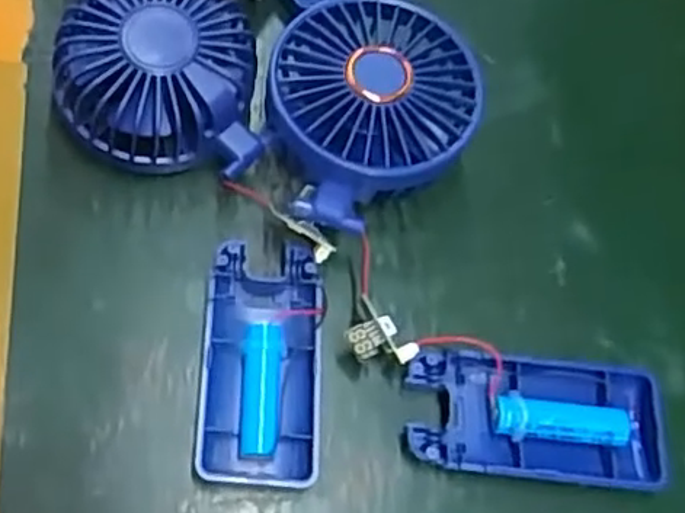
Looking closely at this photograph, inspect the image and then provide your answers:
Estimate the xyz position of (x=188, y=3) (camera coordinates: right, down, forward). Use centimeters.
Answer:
(-6.4, -10.6, 35.5)

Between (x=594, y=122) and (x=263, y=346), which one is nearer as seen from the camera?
(x=263, y=346)

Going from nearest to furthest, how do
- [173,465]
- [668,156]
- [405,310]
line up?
1. [173,465]
2. [405,310]
3. [668,156]

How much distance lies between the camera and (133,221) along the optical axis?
14.41 inches

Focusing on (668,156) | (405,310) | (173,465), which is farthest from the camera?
(668,156)

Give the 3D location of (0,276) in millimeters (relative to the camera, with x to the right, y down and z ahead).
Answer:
(-137, 9, 337)

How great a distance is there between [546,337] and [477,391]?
40mm

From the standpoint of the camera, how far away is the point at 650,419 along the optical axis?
357 millimetres

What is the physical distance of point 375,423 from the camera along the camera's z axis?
13.85 inches

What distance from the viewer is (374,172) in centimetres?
34.7

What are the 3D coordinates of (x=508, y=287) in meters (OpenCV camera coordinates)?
(0.068, 0.012, 0.382)

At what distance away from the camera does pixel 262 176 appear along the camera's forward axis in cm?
38.3

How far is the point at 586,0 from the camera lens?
44.8 cm

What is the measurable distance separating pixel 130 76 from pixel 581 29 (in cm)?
22.7

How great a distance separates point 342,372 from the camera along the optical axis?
0.357m

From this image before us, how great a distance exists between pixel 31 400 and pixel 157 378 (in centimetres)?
5.0

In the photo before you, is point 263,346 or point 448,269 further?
point 448,269

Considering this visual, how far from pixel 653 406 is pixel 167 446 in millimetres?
185

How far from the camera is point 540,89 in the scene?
42.5 centimetres

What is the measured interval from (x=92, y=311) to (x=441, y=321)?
14.2cm

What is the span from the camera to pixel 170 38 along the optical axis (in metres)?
0.346

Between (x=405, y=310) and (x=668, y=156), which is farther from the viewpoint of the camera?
(x=668, y=156)

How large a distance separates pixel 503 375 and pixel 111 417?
15.1 cm
